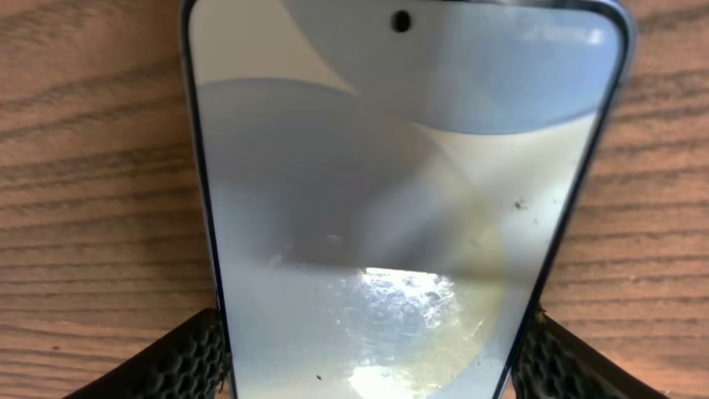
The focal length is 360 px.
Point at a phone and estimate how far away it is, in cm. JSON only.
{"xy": [400, 116], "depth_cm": 6.4}
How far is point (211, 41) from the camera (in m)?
0.061
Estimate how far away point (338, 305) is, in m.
0.084
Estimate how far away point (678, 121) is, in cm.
7.0
